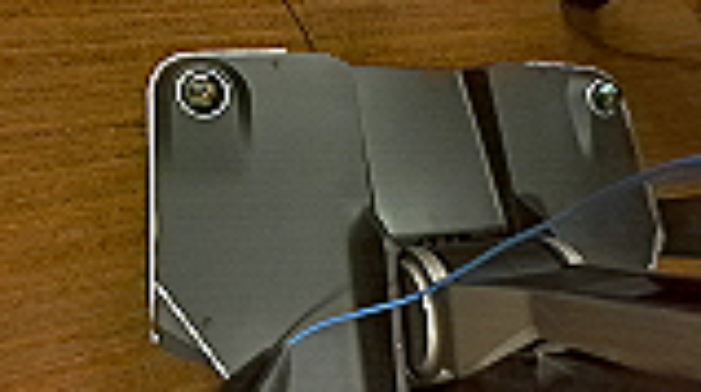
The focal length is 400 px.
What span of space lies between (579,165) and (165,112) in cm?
52.3

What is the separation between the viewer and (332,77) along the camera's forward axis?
0.466 meters

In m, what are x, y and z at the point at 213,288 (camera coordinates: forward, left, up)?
(0.390, 0.133, -0.090)

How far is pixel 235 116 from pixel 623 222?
0.528 m

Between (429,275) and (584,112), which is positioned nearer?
(429,275)

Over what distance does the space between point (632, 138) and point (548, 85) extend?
0.155 m

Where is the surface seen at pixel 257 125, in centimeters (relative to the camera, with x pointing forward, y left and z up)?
(43.2, 10.0, 7.6)

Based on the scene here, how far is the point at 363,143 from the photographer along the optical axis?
45.9 cm

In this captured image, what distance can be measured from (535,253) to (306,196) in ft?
0.771

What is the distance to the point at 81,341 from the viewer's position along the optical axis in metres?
0.421

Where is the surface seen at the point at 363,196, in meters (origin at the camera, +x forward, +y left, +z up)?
(0.443, -0.015, 0.000)

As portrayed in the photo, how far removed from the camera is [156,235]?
388 millimetres

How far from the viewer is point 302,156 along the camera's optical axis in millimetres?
438

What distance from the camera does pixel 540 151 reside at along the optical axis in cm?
53.2

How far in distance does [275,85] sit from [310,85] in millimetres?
40

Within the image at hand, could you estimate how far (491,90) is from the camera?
0.532 metres

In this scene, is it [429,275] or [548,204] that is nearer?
[429,275]

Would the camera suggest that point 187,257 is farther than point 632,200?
No

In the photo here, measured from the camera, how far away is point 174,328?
378mm

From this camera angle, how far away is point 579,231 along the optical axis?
52.5 cm

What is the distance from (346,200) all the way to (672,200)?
545 mm
